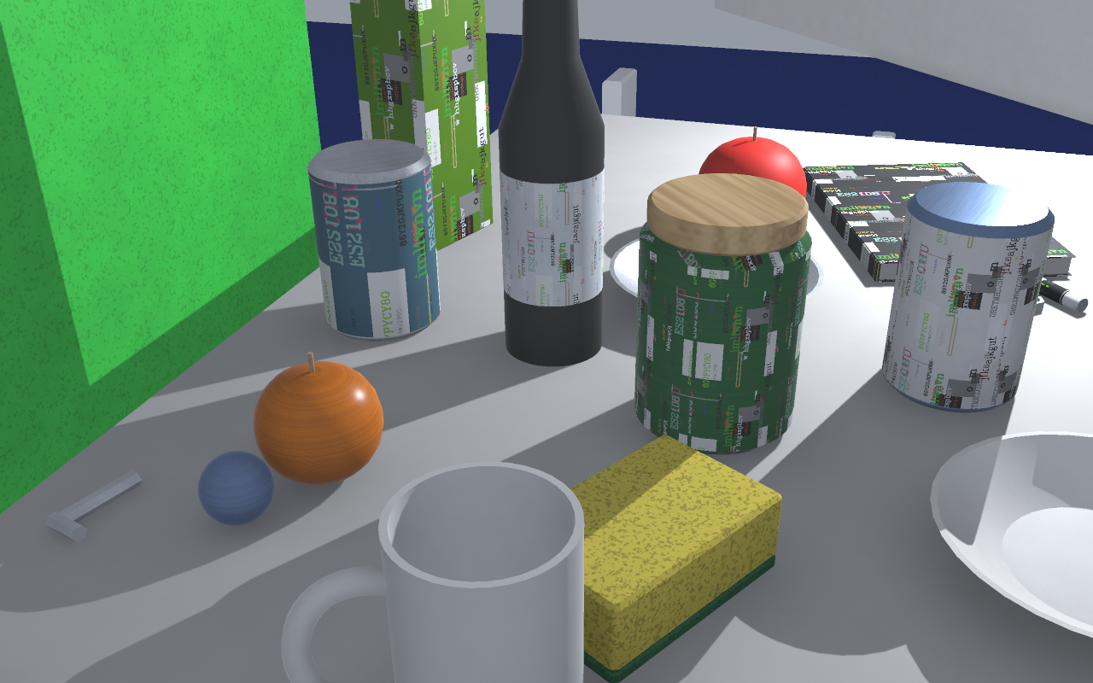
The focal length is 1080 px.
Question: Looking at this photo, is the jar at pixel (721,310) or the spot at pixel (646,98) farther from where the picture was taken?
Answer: spot at pixel (646,98)

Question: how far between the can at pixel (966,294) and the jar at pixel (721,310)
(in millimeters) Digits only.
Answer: 141

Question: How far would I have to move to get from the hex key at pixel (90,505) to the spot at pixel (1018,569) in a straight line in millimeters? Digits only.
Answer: 429

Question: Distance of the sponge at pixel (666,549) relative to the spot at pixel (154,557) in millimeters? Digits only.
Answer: 235

